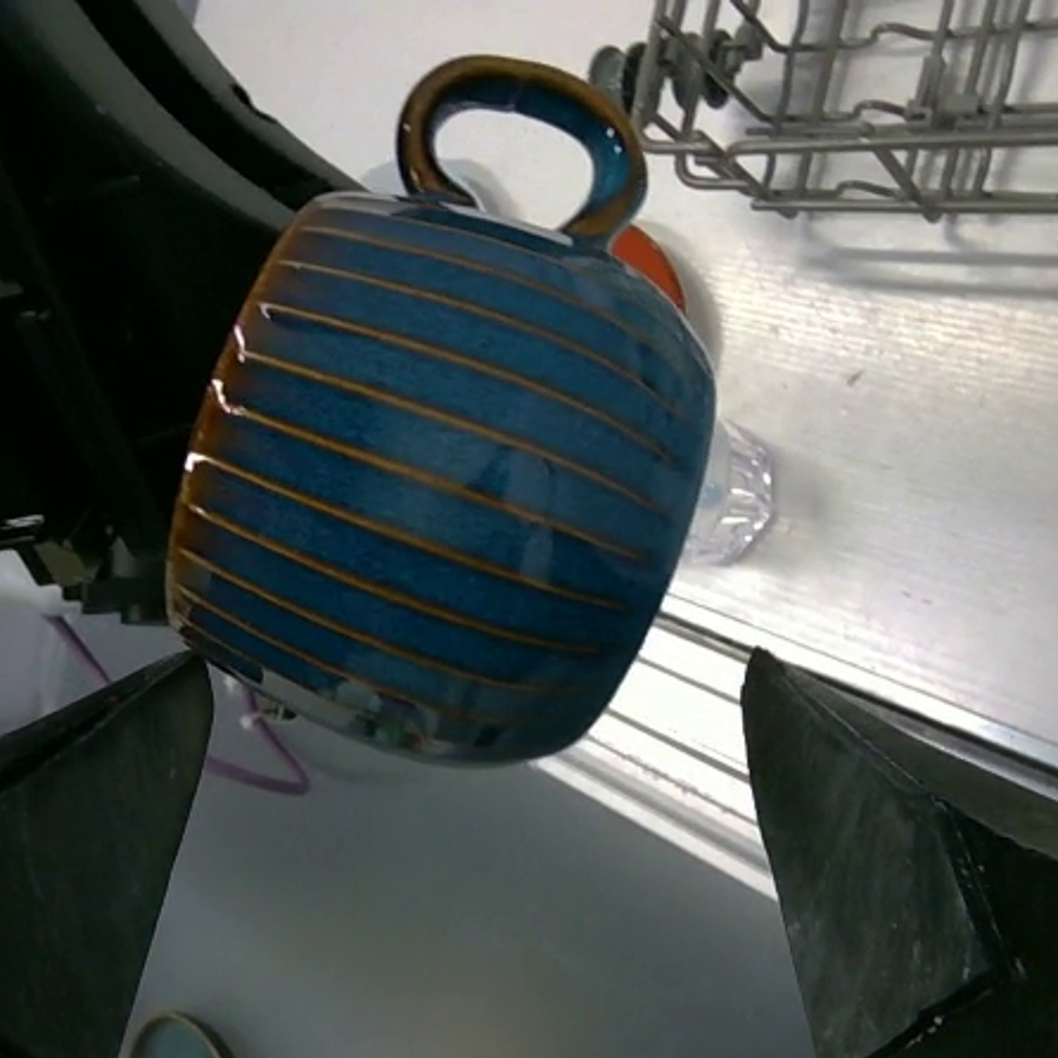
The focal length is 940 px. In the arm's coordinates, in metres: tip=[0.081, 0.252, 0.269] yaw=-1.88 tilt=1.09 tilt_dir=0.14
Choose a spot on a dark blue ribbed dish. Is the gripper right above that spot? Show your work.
Dark blue ribbed dish: at (451, 437)
Where the gripper would land: (471, 679)
Offset right in the image ≈ 0.027 m (measured parallel to the ground, though from here the point appears left of the landing spot)
Offset up in the image ≈ 0.032 m
Image right, in the arm's axes = (cos(yaw), sin(yaw)) = (cos(-1.88), sin(-1.88)) = (-0.304, -0.953)
Image up, in the arm's axes = (-sin(yaw), cos(yaw)) = (0.953, -0.304)
Move = offset right × image right + offset up × image up = 0.027 × (-0.304, -0.953) + 0.032 × (0.953, -0.304) = (0.022, -0.035) m
Goal = tip + move = (0.081, 0.252) + (0.022, -0.035) = (0.103, 0.217) m
Distance to move = √(0.022² + (-0.035)²) = 0.041 m
Lined up (within 0.02 m)? 0.041 ≥ 0.02, so no
